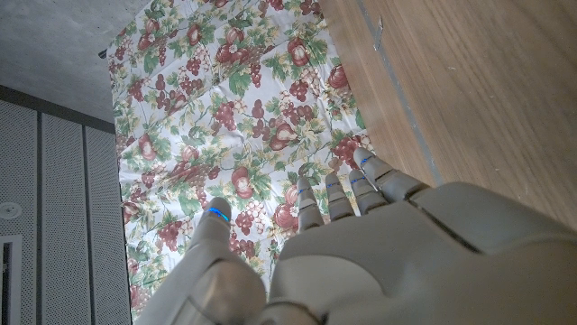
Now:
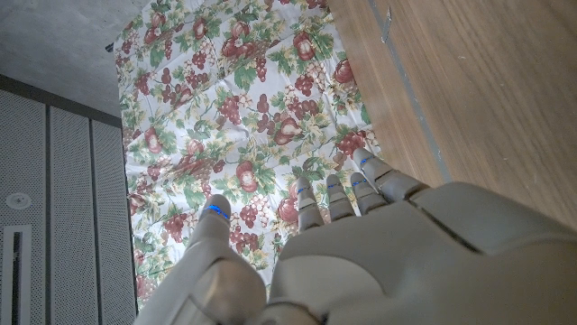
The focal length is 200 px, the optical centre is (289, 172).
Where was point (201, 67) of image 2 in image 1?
[195, 73]
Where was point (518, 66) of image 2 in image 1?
[507, 79]
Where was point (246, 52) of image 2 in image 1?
[241, 58]
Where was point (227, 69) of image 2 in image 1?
[222, 75]
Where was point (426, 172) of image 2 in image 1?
[421, 179]
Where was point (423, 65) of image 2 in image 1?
[414, 74]
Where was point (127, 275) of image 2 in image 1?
[122, 284]
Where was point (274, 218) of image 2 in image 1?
[270, 225]
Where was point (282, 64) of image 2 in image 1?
[277, 70]
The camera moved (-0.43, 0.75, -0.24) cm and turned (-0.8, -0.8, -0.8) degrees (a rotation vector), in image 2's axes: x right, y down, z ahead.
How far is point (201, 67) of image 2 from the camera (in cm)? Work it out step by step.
Match in image 1: (195, 73)
Lens distortion: small, but non-square pixels can throw off triangulation
Depth by eye ≈ 72.2 cm
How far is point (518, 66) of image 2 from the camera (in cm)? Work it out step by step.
Match in image 1: (507, 79)
Lens distortion: small, but non-square pixels can throw off triangulation
Depth by eye ≈ 12.3 cm
